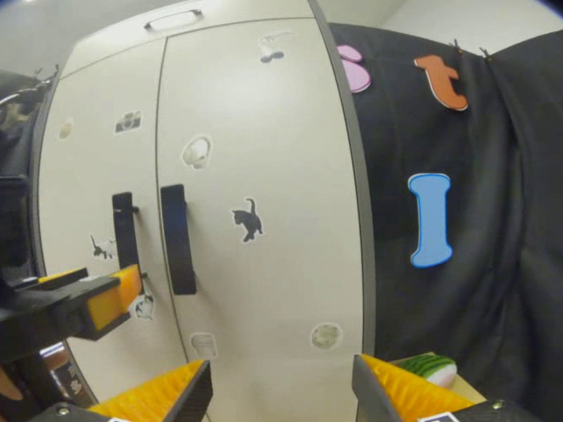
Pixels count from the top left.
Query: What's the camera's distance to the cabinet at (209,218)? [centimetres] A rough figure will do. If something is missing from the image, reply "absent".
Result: 33 cm.
